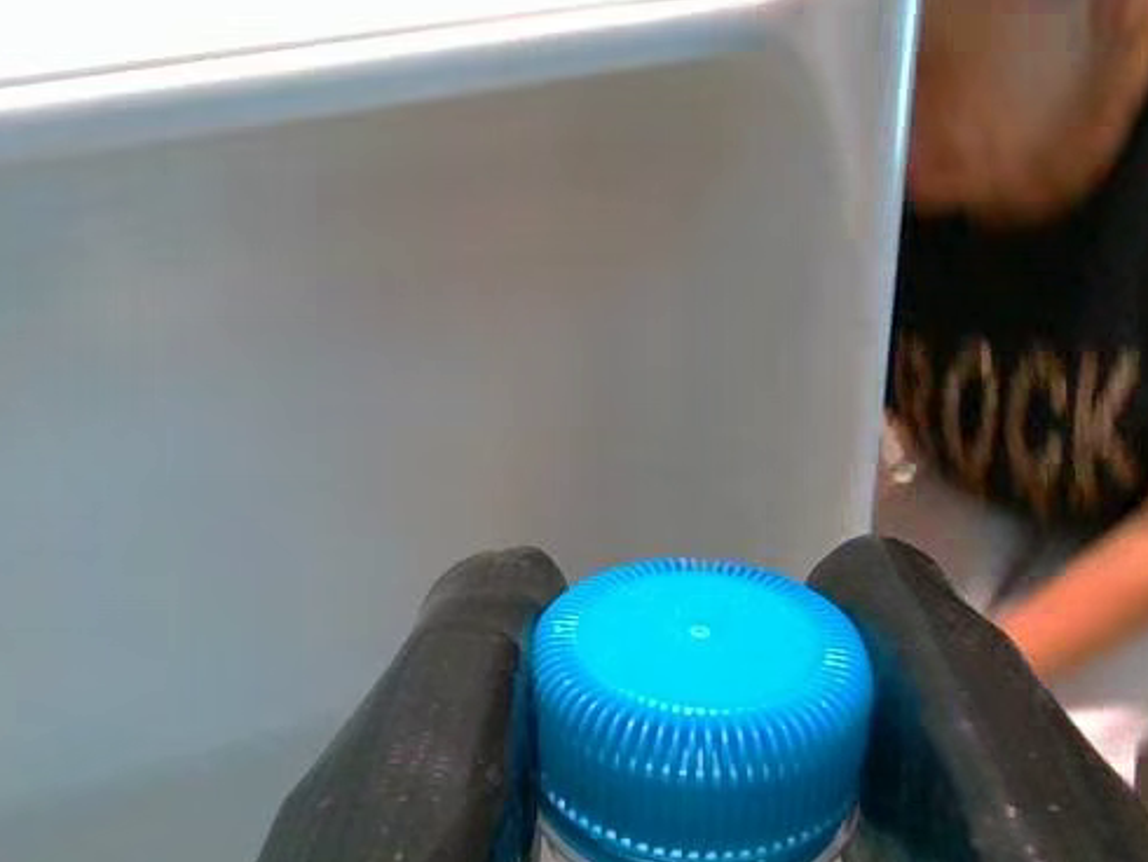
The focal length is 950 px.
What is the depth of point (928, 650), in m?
0.073
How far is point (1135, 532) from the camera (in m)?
0.645
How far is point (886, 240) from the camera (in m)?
0.184
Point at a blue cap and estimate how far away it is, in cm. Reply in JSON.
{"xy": [701, 689], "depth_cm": 7.1}
